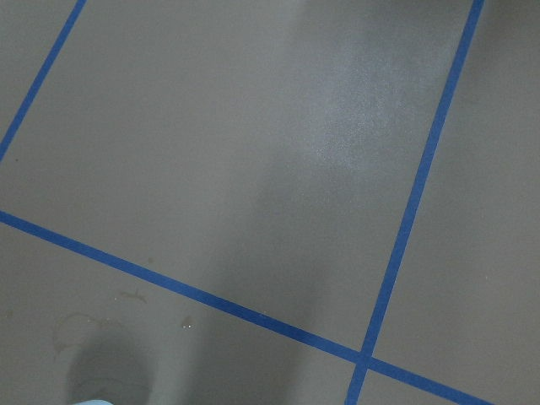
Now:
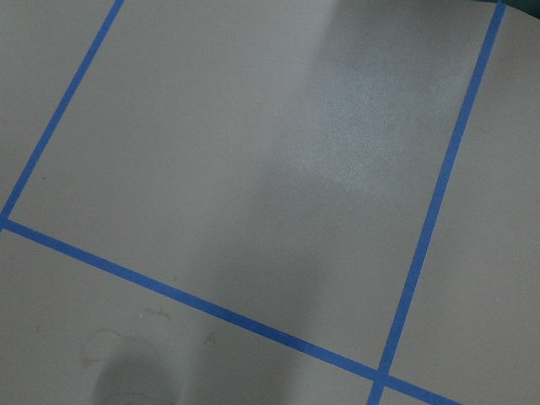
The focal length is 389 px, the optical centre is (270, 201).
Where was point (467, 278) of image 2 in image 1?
[455, 255]
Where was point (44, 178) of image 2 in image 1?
[16, 160]
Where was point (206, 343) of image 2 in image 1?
[182, 326]
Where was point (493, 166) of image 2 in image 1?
[481, 138]
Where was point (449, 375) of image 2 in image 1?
[436, 356]
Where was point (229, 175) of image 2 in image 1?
[206, 153]
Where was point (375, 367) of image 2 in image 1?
[358, 349]
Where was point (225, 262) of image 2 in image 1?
[202, 243]
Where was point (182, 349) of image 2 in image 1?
[157, 333]
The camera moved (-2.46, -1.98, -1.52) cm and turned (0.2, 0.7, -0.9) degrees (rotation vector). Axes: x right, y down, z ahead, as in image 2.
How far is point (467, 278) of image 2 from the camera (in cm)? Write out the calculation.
Match in image 1: (455, 255)
Lens distortion: small
With the camera's turn undone = (455, 255) rotated by (-0.2, -0.7, 0.9) degrees = (448, 259)
Parallax in x = 448 − 467 = -19 px
Pixels from centre = 448 − 270 = 178 px
Depth = (focal length × move right − pixels from centre × move ahead) ÷ parallax = (389 × (-2.46) − 178 × (-1.52)) ÷ (-19) = (-956.94 − (-270.56)) ÷ (-19) = -686.38 ÷ (-19) = 36.1 cm
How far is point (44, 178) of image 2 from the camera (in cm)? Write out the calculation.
Match in image 1: (16, 160)
Lens distortion: small
With the camera's turn undone = (16, 160) rotated by (-0.2, -0.7, 0.9) degrees = (10, 157)
Parallax in x = 10 − 44 = -34 px
Pixels from centre = 10 − 270 = -260 px
Depth = (focal length × move right − pixels from centre × move ahead) ÷ parallax = (389 × (-2.46) − (-260) × (-1.52)) ÷ (-34) = (-956.94 − 395.2) ÷ (-34) = -1352.14 ÷ (-34) = 39.8 cm
